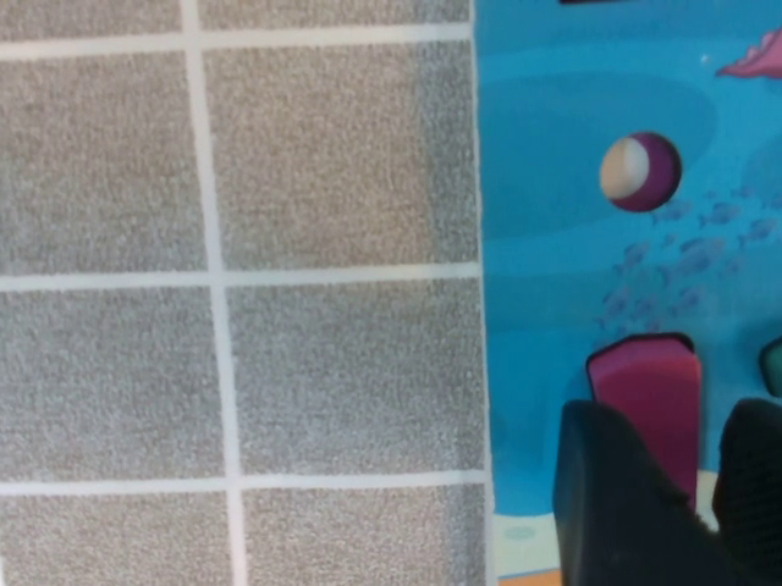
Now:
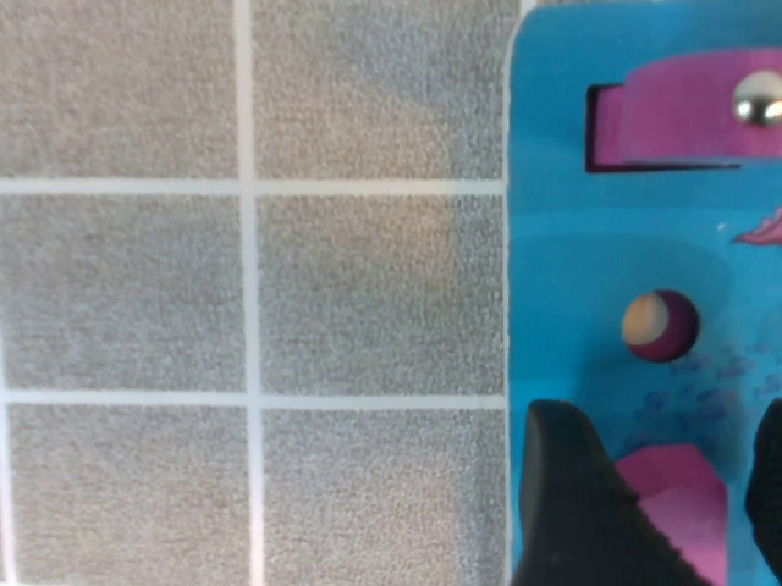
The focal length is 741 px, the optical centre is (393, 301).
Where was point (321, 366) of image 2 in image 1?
[285, 238]
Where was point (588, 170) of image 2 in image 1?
[561, 2]
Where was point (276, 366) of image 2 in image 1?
[238, 241]
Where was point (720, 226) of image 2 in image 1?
[703, 58]
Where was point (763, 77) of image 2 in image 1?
out of view
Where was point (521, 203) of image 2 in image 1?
[489, 43]
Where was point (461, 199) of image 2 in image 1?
[426, 47]
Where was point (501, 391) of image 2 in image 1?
[475, 257]
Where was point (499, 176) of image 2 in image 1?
[466, 18]
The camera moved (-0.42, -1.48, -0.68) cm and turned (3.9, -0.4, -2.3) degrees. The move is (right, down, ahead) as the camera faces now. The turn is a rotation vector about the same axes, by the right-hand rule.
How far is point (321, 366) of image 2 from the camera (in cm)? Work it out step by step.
Same point in image 1: (285, 238)
Lens distortion: small
With the camera's turn undone = (285, 238) rotated by (-3.9, 0.4, 2.3) degrees = (292, 284)
Parallax in y = 284 - 366 = -82 px
Pixels from centre = 284 - 301 = -17 px
Depth = (focal length * move down - pixels from centre * move ahead) / parallax = (741 * (-1.48) - (-17) * (-0.68)) / (-82) = (-1096.68 - 11.56) / (-82) = -1108.24 / (-82) = 13.5 cm
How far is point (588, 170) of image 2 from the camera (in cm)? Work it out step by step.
Same point in image 1: (561, 2)
Lens distortion: small
With the camera's turn undone = (561, 2) rotated by (-3.9, 0.4, 2.3) degrees = (573, 66)
Parallax in y = 66 - 170 = -104 px
Pixels from centre = 66 - 301 = -235 px
Depth = (focal length * move down - pixels from centre * move ahead) / parallax = (741 * (-1.48) - (-235) * (-0.68)) / (-104) = (-1096.68 - 159.8) / (-104) = -1256.48 / (-104) = 12.1 cm
